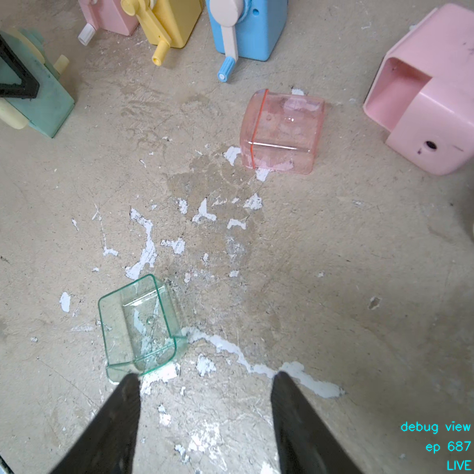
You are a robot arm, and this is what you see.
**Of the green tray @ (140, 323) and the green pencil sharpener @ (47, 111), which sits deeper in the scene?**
The green pencil sharpener.

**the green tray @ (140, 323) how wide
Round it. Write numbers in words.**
Seven centimetres.

